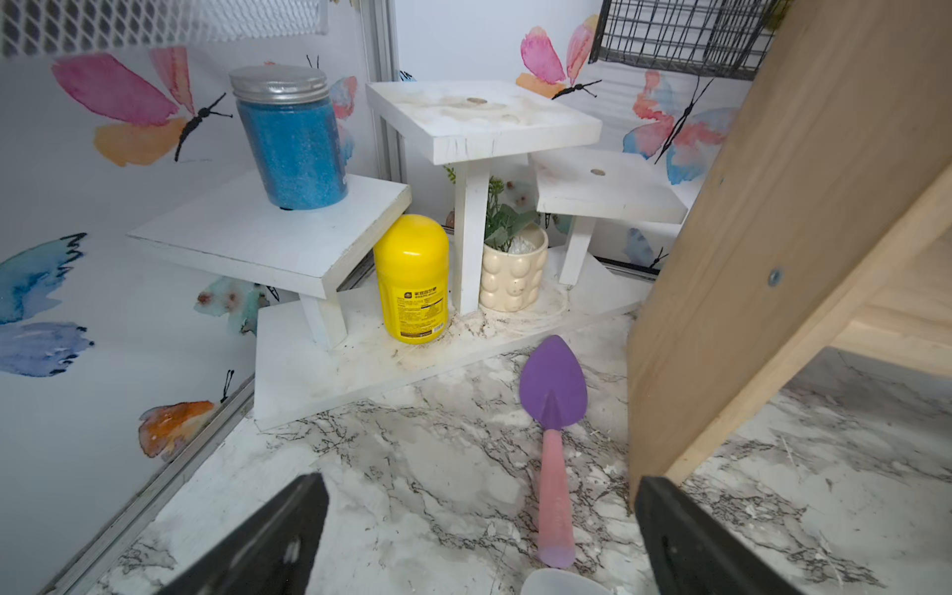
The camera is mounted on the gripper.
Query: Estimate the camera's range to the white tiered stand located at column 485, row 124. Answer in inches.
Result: Approx. 9.1 inches.
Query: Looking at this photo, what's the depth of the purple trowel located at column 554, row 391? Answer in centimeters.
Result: Approx. 34.9 centimeters.
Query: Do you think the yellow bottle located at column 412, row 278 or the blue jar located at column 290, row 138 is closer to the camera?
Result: The blue jar.
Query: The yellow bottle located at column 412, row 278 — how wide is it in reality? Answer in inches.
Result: Approx. 2.6 inches.
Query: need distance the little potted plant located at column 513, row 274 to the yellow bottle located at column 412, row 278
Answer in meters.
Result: Approx. 0.124 meters.
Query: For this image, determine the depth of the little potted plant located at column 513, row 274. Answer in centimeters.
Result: Approx. 38.1 centimeters.
